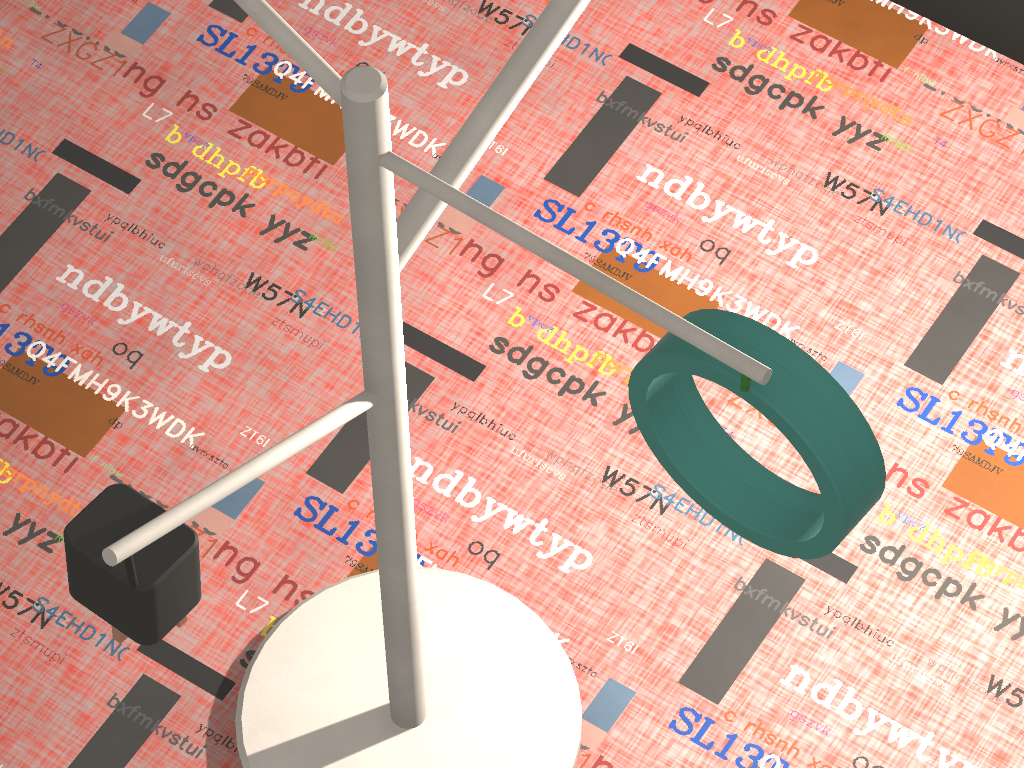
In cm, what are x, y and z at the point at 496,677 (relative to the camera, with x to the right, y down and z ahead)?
(-0.7, 13.0, 155.1)

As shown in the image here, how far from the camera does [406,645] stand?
1.475m

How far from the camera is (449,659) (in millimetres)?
1556

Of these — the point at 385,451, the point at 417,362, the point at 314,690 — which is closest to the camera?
the point at 385,451

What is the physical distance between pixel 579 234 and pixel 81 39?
280 mm

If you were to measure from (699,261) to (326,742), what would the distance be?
319mm

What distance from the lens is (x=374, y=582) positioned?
1.578 m

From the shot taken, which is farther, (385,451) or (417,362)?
(417,362)

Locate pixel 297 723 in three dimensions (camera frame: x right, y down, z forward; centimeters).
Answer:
(-9.4, 14.9, 153.9)

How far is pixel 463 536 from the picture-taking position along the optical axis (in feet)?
5.274

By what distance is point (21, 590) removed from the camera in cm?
159.4

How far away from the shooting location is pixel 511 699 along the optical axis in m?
1.544

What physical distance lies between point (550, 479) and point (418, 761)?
0.542ft

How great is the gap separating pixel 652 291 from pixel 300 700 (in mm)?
281

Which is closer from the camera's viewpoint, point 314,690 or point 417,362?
point 314,690

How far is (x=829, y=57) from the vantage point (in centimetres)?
176.1

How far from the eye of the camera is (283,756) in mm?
1530

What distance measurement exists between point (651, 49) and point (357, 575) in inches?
13.55

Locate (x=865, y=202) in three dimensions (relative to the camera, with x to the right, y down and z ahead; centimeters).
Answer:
(17.3, -8.9, 171.1)

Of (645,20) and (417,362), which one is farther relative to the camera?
(645,20)

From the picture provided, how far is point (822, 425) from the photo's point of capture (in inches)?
45.09

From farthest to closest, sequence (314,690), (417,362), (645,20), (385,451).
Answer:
1. (645,20)
2. (417,362)
3. (314,690)
4. (385,451)

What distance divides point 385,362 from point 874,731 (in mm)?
365
